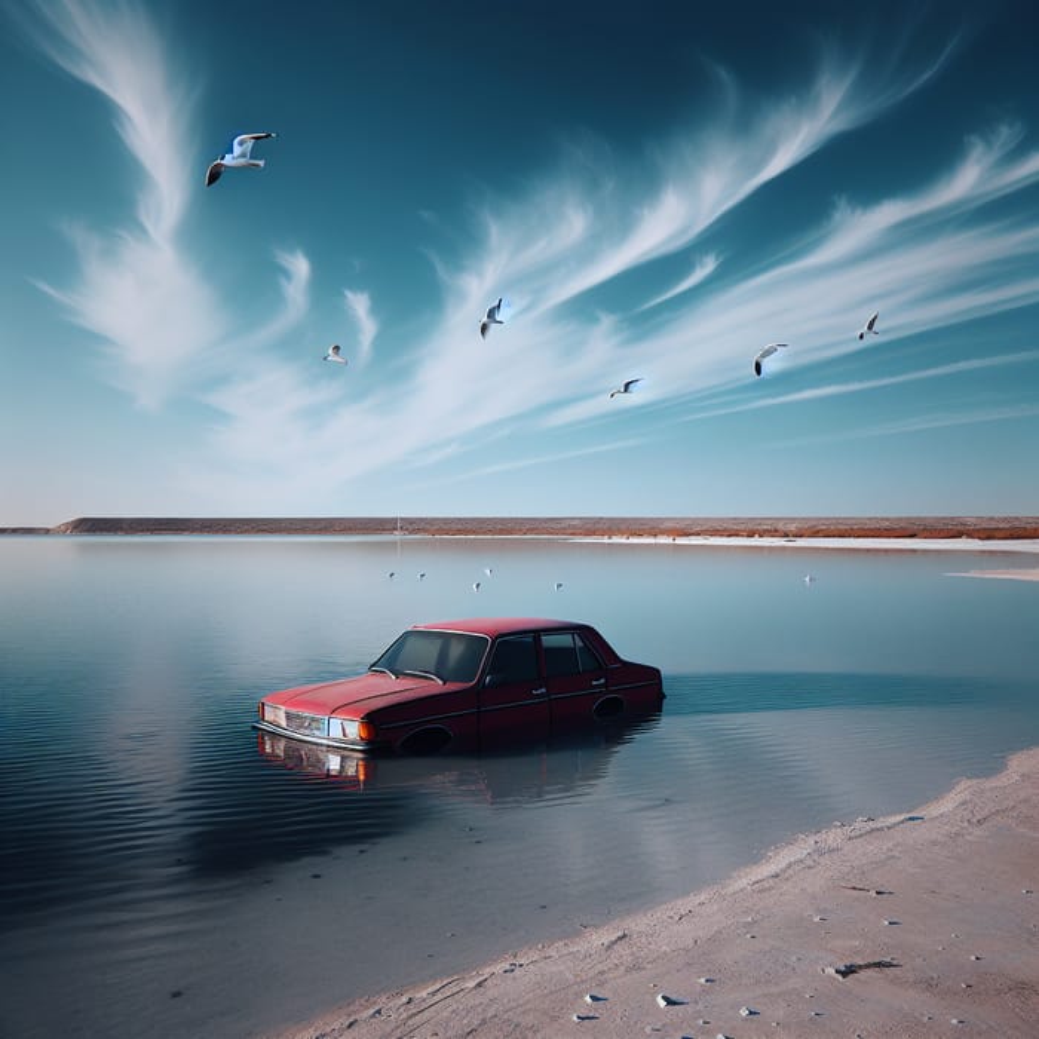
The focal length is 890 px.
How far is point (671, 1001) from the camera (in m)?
4.527
